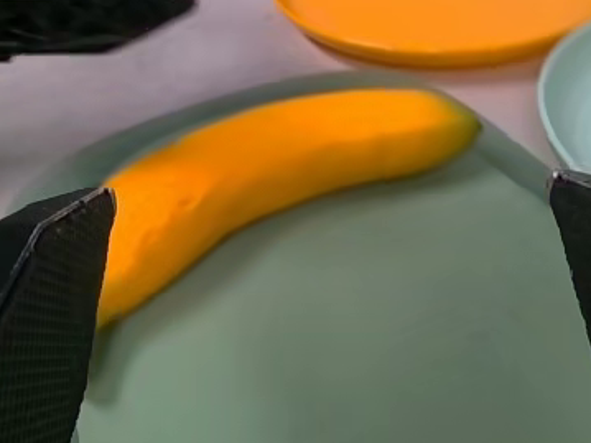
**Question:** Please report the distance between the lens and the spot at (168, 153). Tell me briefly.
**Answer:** Around 23.2 cm.

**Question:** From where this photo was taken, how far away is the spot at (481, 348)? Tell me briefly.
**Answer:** Depth: 20.4 cm.

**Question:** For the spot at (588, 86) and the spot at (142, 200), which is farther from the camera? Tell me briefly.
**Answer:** The spot at (588, 86) sits farther back.

